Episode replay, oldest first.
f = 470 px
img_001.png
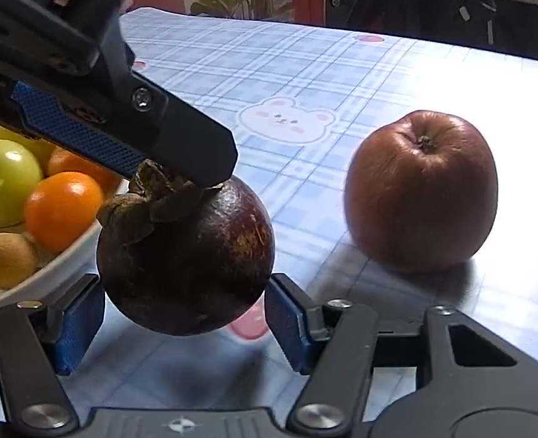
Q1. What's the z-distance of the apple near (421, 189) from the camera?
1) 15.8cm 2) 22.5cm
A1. 1) 15.8cm

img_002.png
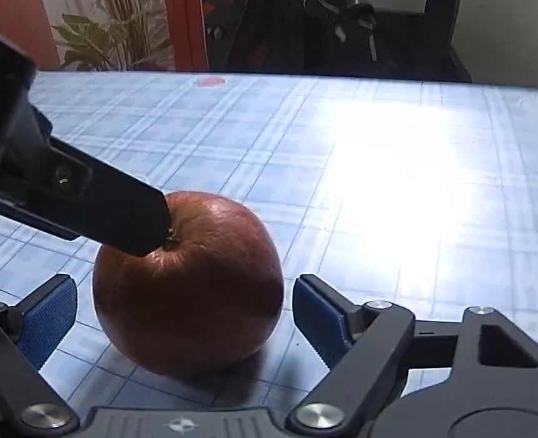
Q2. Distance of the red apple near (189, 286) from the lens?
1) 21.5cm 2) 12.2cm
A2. 2) 12.2cm

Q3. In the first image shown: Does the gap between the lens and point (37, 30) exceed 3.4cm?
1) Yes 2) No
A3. 1) Yes

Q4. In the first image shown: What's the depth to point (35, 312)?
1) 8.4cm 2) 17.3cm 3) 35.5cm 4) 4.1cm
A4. 1) 8.4cm

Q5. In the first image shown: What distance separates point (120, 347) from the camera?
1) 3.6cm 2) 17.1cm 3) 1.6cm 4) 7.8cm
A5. 2) 17.1cm

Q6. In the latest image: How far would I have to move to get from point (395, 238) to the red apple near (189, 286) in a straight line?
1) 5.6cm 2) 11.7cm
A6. 2) 11.7cm

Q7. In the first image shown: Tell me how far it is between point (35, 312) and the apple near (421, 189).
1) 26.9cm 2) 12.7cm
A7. 2) 12.7cm

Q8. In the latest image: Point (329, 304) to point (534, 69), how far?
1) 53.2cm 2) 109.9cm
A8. 2) 109.9cm

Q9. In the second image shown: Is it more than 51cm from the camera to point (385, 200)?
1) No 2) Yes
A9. 1) No

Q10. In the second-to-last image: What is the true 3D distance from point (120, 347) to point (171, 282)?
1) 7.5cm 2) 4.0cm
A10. 1) 7.5cm

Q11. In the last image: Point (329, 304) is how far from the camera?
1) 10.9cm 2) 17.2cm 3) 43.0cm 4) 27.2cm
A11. 1) 10.9cm

